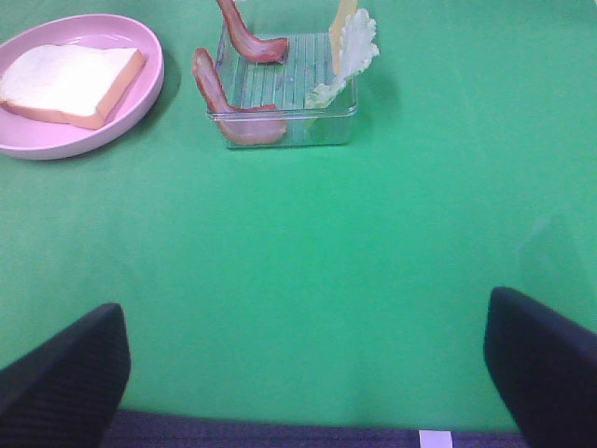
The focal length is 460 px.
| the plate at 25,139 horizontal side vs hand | Left |
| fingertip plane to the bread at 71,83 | 38.9 cm |
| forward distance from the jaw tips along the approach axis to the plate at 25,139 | 35.8 cm |
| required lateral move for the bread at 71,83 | Left |
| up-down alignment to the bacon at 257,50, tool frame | Up: 4.9 cm |
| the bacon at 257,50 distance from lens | 50.5 cm |
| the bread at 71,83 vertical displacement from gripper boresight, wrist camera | Up: 1.9 cm |
